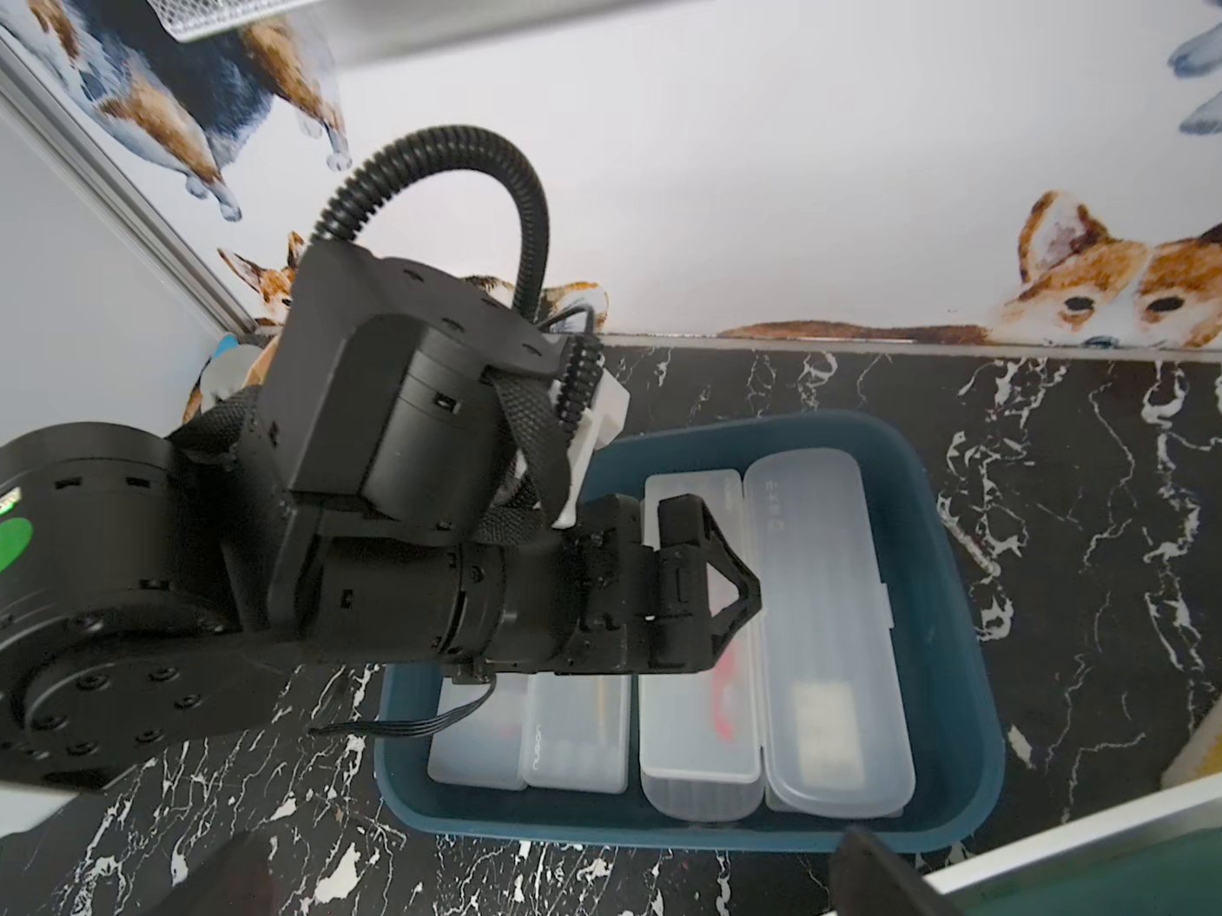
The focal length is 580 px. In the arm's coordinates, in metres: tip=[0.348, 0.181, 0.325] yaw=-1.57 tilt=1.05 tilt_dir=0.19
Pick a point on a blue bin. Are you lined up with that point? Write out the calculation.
Blue bin: pixel (955, 732)
Going straight down, the gripper lands at: (713, 900)
Gap right in the picture ≈ 0.137 m
Gap up in the picture ≈ 0.070 m
Picture right, in the arm's axes = (cos(yaw), sin(yaw)) = (cos(-1.57), sin(-1.57)) = (0.001, -1.000)
Picture up, in the arm's axes = (-sin(yaw), cos(yaw)) = (1.000, 0.001)
Move = gap right · picture right + gap up · picture up = 0.137 · (0.001, -1.000) + 0.070 · (1.000, 0.001) = (0.070, -0.137) m
Goal = tip + move = (0.348, 0.181) + (0.070, -0.137) = (0.418, 0.044) m
Distance to move = √(0.070² + (-0.137)²) = 0.154 m
Lined up (within 0.02 m)? 0.154 ≥ 0.02, so no
